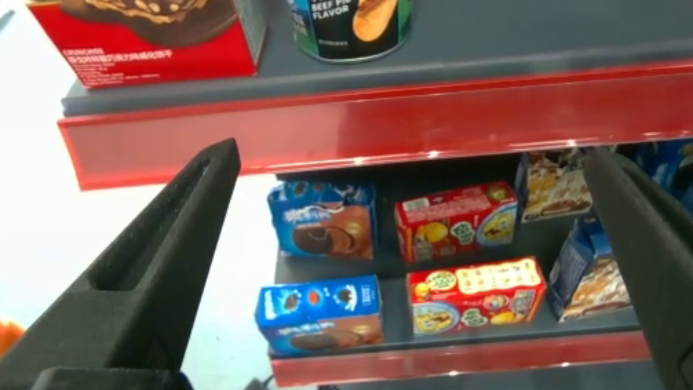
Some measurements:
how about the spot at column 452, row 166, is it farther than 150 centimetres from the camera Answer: nope
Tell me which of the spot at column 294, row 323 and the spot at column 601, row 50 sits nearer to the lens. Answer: The spot at column 601, row 50 is nearer the lens.
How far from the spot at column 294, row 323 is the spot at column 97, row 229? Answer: They're about 116.8 centimetres apart.
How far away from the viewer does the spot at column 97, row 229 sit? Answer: The spot at column 97, row 229 sits about 142.8 centimetres away.
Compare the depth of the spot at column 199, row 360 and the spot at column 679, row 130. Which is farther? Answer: The spot at column 199, row 360 sits farther back.
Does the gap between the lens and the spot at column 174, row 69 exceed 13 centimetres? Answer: yep
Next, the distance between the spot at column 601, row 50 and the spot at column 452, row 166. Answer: Just about 40.7 centimetres.
